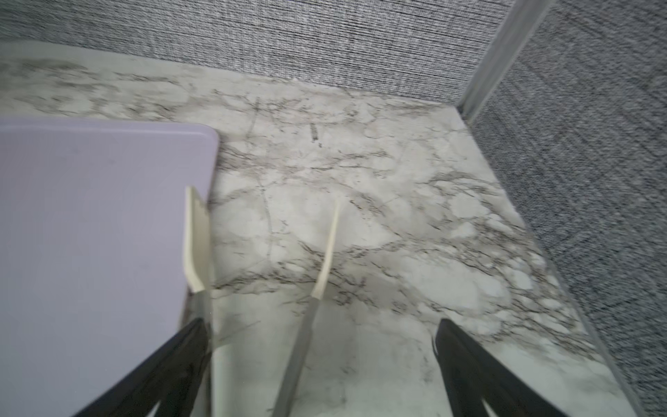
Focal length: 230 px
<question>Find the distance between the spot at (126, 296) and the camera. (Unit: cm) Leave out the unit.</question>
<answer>19.0</answer>
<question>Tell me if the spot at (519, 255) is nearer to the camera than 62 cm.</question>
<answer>Yes</answer>
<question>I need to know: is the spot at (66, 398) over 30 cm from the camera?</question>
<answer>No</answer>
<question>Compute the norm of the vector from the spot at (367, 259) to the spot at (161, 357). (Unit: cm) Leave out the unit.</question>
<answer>19.9</answer>
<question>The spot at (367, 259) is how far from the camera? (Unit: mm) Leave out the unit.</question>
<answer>247</answer>
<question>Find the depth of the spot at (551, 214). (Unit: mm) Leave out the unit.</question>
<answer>341</answer>
